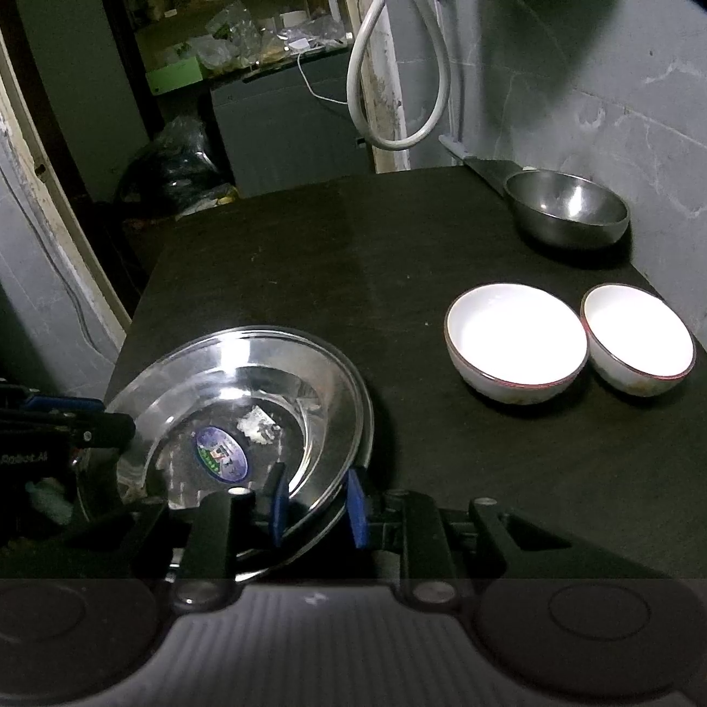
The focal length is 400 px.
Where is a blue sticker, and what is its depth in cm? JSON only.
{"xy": [219, 452], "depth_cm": 20.4}
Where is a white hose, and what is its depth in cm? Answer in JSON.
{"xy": [388, 146], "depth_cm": 59.6}
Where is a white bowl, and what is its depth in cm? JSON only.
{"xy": [515, 342], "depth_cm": 21.7}
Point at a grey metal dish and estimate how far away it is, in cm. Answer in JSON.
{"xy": [298, 381], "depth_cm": 21.7}
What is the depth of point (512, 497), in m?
0.184
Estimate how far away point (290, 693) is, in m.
0.035
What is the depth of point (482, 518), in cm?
7.9
